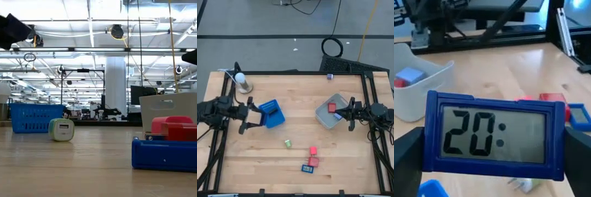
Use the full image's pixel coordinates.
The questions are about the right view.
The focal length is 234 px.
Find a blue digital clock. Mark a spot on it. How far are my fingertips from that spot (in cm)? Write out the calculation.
Where the fingertips would meet: pixel (491, 135), depth ≈ 11.0 cm
Blue digital clock: pixel (493, 136), depth ≈ 9.8 cm
Forward = object depth - fingertip depth = 9.8 - 11.0 = -1.2 cm
Right of the fingertips ≈ 0.0 cm
Down from the fingertips ≈ -0.1 cm
Total distance = √(forward² + right² + down²) = √((-1.2)² + 0.0² + (-0.1)²) = 1.2 cm
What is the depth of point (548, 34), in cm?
74.7
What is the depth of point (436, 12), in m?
0.474
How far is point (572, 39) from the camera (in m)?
0.760
